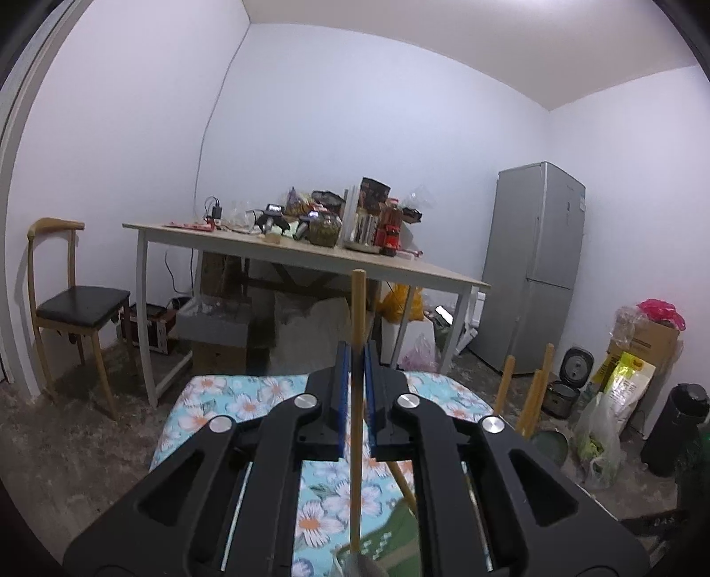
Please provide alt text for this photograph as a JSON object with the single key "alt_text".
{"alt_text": "A dark gripper holds an upright wooden stick above a blue floral cloth in a white-walled room with a cluttered table in the background."}

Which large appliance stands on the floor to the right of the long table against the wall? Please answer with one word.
Refrigerator

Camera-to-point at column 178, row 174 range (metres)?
1.57 m.

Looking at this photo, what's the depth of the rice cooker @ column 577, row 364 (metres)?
1.27 m.

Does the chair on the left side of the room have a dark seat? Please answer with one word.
Yes

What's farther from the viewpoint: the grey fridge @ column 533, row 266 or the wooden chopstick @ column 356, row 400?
The grey fridge.

